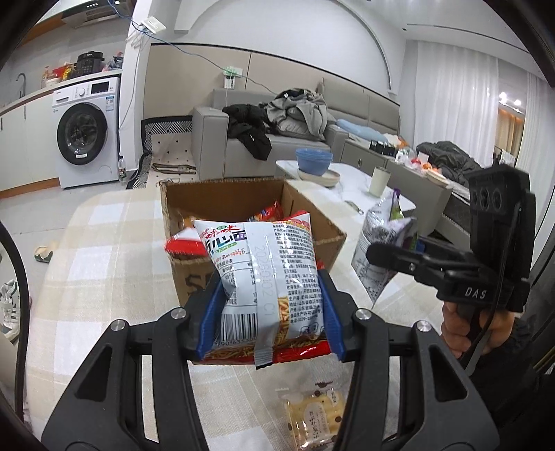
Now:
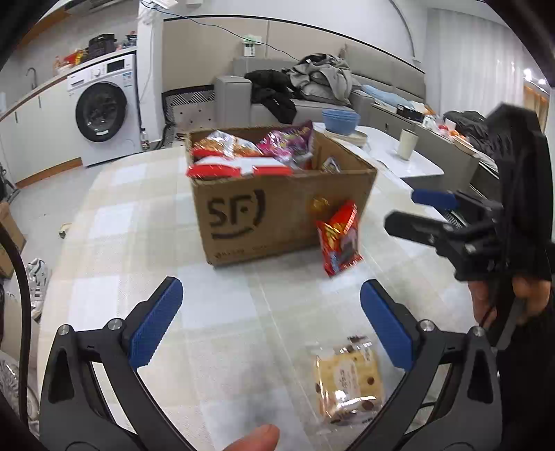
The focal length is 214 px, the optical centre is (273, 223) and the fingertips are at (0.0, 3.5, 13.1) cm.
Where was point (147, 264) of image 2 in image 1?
[127, 314]
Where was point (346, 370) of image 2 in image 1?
[314, 411]
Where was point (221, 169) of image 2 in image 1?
[197, 246]
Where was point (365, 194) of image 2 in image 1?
[333, 258]
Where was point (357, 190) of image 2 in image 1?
[326, 255]
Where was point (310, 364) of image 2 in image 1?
[282, 406]
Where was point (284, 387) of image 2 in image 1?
[259, 426]
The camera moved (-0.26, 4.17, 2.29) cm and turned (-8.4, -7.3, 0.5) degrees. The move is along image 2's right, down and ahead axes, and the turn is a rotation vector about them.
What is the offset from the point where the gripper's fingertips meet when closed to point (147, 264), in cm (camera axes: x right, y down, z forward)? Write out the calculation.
Match in image 1: (127, 314)
Lens distortion: too large to triangulate
Estimated depth ≈ 28.9 cm
Right of the camera ≈ -19.7 cm
Down from the camera ≈ 6.5 cm
Offset = (right, down, depth) - fingertips = (-19.7, 6.5, 28.9) - (0.0, 3.5, 13.1) = (-19.7, 3.0, 15.8) cm
Between the fingers? no
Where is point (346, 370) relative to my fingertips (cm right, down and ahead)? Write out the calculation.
Match in image 1: (314, 411)
Lens distortion: too large to triangulate
Estimated depth ≈ 16.7 cm
Right of the camera ≈ 7.3 cm
Down from the camera ≈ 14.6 cm
Offset = (right, down, depth) - fingertips = (7.3, 14.6, 16.7) - (0.0, 3.5, 13.1) = (7.3, 11.1, 3.6) cm
Between the fingers? no
